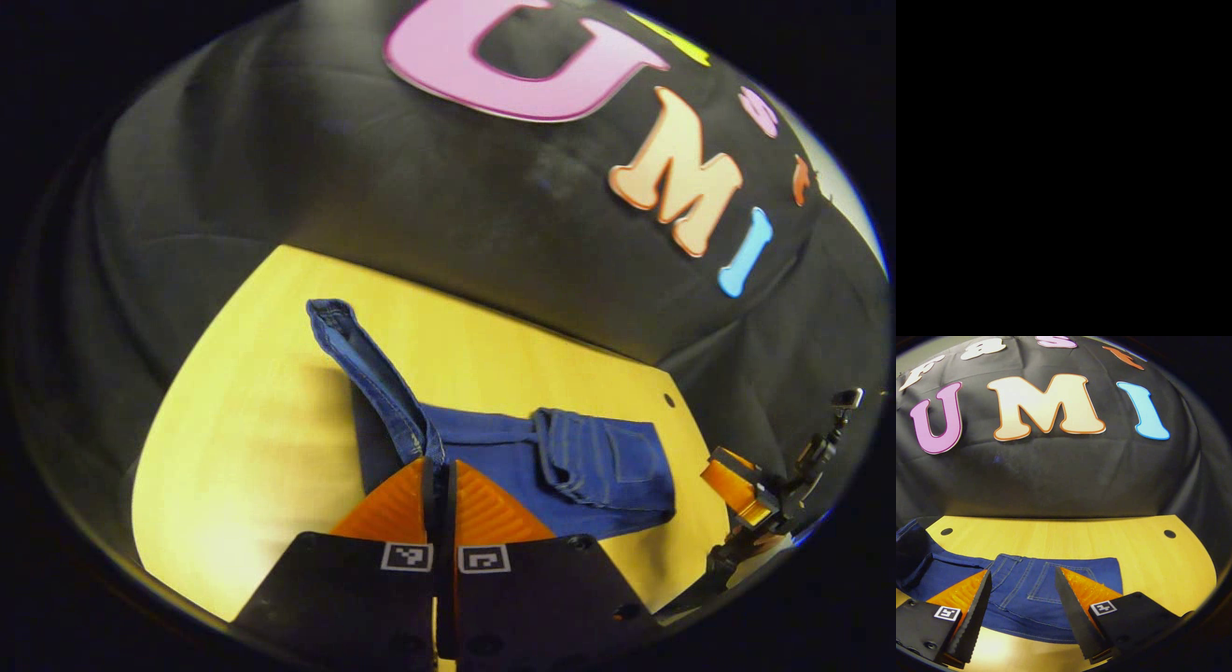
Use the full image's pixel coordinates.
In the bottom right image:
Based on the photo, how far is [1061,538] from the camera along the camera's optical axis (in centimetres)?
46.6

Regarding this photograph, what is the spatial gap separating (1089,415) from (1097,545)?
467 millimetres

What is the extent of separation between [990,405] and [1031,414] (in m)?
0.152

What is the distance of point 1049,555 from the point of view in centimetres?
39.1

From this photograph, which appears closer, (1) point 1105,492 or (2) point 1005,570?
(2) point 1005,570

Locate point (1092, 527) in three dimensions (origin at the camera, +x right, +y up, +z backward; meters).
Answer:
(0.106, -0.093, -0.524)

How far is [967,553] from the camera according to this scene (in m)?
0.366

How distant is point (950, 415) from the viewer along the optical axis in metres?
0.325

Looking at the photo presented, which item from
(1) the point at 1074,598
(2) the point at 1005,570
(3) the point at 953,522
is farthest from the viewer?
(3) the point at 953,522

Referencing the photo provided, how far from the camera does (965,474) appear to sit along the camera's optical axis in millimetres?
461

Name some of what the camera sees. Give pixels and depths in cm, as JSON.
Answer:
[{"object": "black cloth wall", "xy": [1025, 475], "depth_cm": 48.4}, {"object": "jeans", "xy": [1036, 576], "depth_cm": 28.9}]

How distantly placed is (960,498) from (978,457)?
0.223 meters

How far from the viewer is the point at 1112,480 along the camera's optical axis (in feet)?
1.669

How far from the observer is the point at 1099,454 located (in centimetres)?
46.6

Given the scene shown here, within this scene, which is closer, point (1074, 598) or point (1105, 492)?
point (1074, 598)

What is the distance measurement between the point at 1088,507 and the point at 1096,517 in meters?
0.058

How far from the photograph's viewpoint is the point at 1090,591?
0.101 meters

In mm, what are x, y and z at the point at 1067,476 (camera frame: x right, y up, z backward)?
(15, 103, -495)
